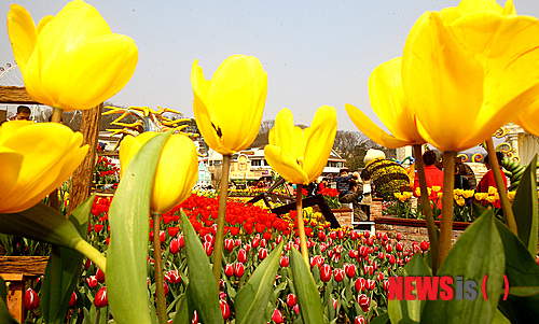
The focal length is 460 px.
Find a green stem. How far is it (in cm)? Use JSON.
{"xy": [221, 220], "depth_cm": 29.4}
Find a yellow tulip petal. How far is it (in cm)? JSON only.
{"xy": [441, 82], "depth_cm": 22.2}
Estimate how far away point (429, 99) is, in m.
0.23
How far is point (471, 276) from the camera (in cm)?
22.0
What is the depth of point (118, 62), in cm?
27.6
